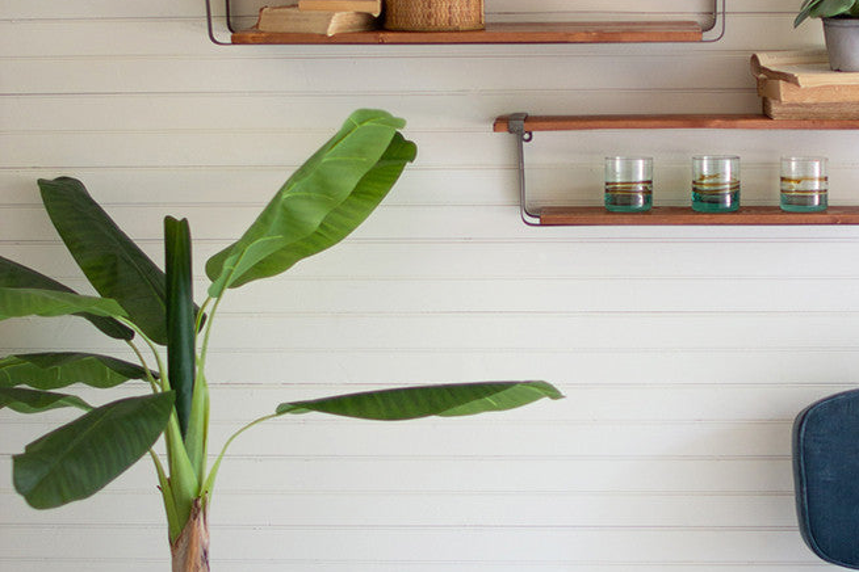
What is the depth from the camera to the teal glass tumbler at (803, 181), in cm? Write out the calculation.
Opposite edges: (804, 155), (804, 213)
Actual size across the view ~ 10.2 cm
Size in the image = 213 - 155 = 58 px
Focal length ~ 1500 px
Distance from the camera = focal length * actual size / size in the image = 1500 * 10.2 / 58 = 263.8 cm
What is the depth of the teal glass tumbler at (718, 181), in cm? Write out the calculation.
Opposite edges: (715, 155), (715, 213)
Actual size across the view ~ 10.4 cm
Size in the image = 213 - 155 = 58 px
Distance from the camera = focal length * actual size / size in the image = 1500 * 10.4 / 58 = 269.0 cm
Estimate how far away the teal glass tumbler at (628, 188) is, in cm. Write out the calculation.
Opposite edges: (628, 157), (628, 213)
Actual size across the view ~ 10.2 cm
Size in the image = 213 - 157 = 56 px
Distance from the camera = focal length * actual size / size in the image = 1500 * 10.2 / 56 = 273.2 cm
